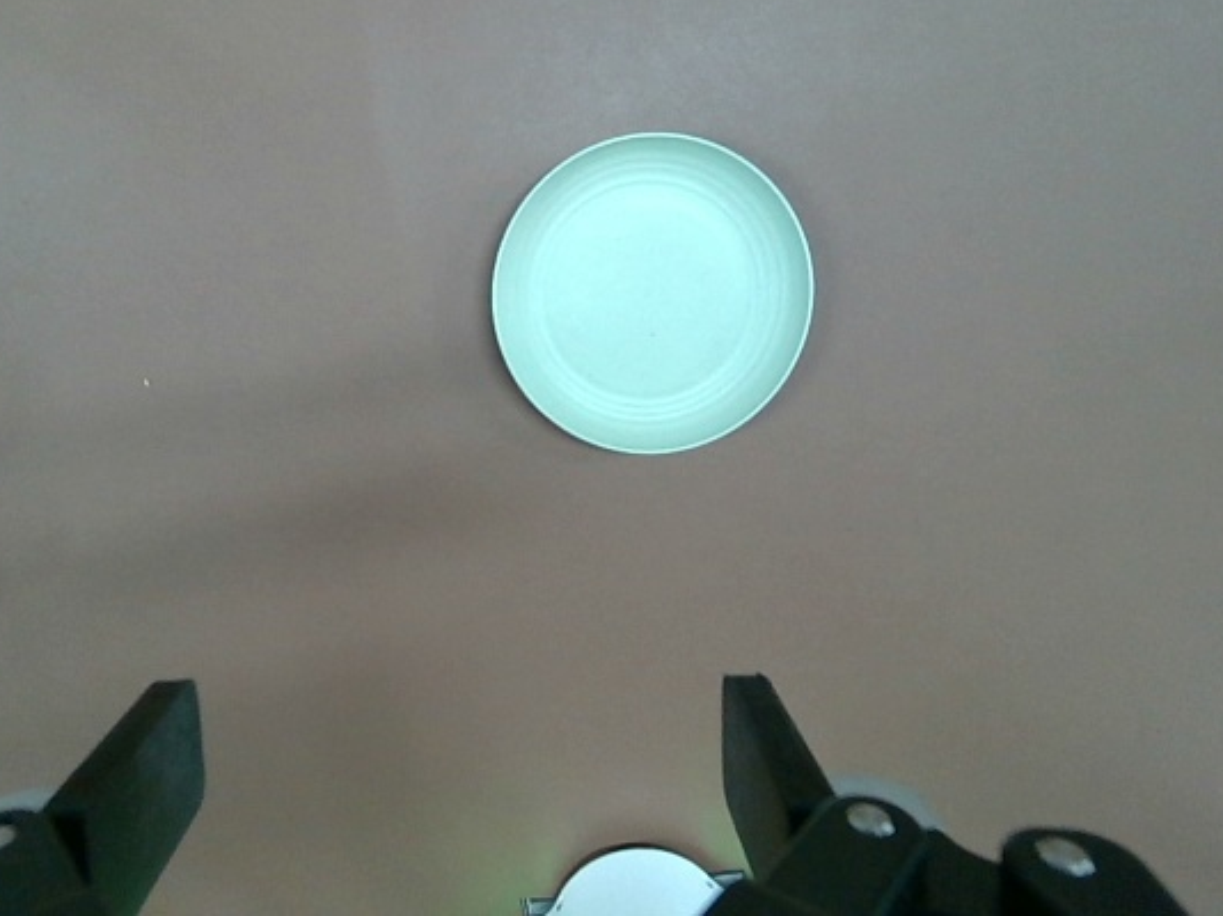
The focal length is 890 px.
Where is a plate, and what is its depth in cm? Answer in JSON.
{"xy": [656, 280], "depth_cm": 63.4}
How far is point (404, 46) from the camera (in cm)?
61.1
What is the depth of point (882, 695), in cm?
69.9
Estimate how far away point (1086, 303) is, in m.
0.641
